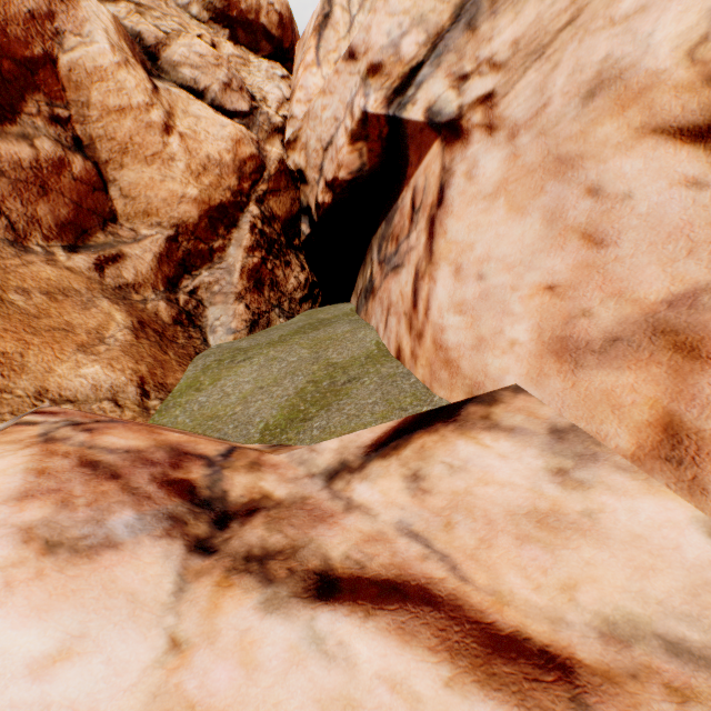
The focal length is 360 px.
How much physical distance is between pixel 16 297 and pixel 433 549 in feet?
24.3

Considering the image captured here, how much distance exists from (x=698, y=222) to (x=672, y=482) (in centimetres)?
197

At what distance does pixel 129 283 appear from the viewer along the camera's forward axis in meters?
8.01

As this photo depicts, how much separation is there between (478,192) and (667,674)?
4969 millimetres

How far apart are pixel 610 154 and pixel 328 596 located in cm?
448

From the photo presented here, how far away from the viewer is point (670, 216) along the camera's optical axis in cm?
285

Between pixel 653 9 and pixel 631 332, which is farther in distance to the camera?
pixel 653 9

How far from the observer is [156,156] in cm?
792

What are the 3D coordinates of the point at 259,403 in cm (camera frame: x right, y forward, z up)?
(-178, 659, -90)

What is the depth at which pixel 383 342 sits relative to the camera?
25.8ft

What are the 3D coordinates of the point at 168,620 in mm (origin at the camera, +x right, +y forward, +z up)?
(-1239, 2354, -1754)

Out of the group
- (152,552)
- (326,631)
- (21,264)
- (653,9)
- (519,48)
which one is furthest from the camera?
(21,264)

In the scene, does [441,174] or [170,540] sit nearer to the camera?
[170,540]

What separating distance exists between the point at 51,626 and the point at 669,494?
13.9 ft

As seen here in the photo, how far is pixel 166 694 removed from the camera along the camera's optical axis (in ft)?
6.45

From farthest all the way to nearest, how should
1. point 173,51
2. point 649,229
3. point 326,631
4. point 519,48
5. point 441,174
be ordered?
point 173,51
point 441,174
point 519,48
point 649,229
point 326,631

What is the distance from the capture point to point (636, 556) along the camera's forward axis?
7.81 feet

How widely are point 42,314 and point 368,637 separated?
715 cm

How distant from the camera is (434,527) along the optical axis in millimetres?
2883

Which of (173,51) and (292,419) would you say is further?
(173,51)

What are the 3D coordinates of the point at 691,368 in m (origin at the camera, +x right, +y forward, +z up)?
(2.49, 2.63, -0.09)

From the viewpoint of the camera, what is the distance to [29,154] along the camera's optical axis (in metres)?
6.52

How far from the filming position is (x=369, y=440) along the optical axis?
3857 millimetres
